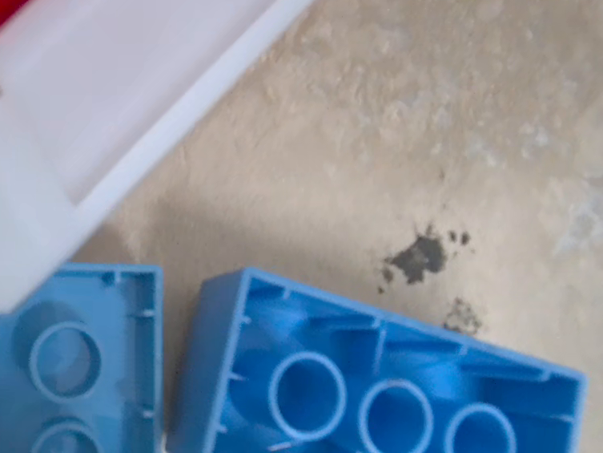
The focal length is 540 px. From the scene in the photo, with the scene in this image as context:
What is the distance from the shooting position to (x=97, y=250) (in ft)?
0.321

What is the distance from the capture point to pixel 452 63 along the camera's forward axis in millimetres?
146

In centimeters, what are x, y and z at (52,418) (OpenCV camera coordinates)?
(-4.0, 3.0, 8.1)

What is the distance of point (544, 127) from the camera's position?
15.5cm

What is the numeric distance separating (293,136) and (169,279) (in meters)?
0.039

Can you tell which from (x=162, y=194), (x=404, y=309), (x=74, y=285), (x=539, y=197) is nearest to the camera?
(x=74, y=285)

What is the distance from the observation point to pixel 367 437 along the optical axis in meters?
0.095

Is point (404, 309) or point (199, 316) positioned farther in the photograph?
point (404, 309)

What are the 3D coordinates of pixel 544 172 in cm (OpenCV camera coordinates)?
(5.0, -1.0, 15.3)

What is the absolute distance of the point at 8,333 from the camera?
0.259ft

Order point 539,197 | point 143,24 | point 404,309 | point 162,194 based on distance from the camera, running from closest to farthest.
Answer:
point 143,24
point 162,194
point 404,309
point 539,197

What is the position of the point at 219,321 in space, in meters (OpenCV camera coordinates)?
(-0.013, 0.014, 0.090)

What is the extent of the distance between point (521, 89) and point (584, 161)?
0.022 m

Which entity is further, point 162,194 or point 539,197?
point 539,197

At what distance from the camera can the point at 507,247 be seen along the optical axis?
14.5 cm

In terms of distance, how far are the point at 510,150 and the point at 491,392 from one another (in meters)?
0.055

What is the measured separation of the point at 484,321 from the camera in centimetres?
13.9

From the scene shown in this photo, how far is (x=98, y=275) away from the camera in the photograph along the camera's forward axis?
0.286 ft

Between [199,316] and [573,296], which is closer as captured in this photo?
[199,316]

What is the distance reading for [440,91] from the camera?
0.143m

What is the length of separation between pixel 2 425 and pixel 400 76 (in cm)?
10.9

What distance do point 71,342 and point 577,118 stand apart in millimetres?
128

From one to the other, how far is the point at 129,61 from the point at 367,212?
7.5 centimetres
